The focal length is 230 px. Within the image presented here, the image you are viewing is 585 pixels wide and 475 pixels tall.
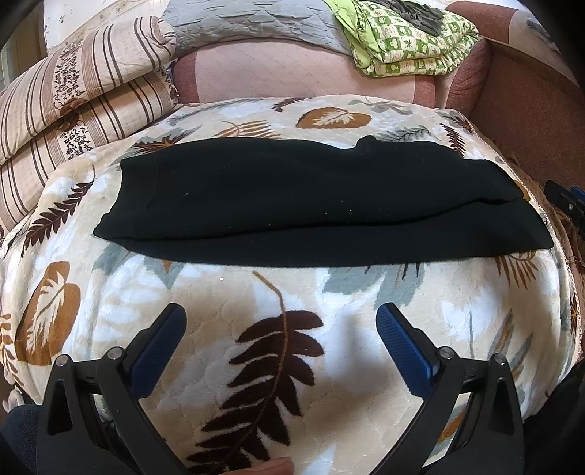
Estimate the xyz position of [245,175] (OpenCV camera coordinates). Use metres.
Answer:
(-0.030, -0.054, 0.184)

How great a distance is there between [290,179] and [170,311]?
0.13 meters

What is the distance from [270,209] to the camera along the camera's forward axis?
0.16 meters

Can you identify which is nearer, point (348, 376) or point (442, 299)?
point (348, 376)

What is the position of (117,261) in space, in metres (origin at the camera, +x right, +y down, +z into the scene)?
(-0.149, 0.020, 0.167)

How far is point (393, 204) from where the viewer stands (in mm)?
168

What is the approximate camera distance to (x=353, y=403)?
103 millimetres

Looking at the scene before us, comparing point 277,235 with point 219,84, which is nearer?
point 277,235

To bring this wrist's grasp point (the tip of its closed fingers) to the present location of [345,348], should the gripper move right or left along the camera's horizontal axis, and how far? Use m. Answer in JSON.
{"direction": "right", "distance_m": 0.041}

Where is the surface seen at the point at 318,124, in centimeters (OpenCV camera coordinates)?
(6.3, -19.5, 34.6)

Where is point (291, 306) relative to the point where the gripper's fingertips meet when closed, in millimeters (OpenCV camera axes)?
(7, 10, 17)

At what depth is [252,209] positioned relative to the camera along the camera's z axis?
163 mm

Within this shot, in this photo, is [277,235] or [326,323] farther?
[277,235]

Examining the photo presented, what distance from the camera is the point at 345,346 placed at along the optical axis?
12.8cm

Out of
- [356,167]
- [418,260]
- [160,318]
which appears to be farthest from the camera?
[356,167]

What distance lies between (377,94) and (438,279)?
1.872ft

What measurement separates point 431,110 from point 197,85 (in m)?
0.67

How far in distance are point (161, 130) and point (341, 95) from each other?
0.45 meters

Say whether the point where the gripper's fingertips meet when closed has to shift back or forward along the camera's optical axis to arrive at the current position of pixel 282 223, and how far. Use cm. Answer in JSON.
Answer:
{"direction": "forward", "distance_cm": 3.0}

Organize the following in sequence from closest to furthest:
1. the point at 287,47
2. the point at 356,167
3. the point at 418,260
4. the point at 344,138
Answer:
1. the point at 418,260
2. the point at 356,167
3. the point at 344,138
4. the point at 287,47

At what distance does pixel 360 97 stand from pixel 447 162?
1.227 ft

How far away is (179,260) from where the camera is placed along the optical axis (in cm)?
17.0

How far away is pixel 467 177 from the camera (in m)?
0.20

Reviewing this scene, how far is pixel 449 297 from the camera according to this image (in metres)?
0.14

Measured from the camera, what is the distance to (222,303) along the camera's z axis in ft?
0.48

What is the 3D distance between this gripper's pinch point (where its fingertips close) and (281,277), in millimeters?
33
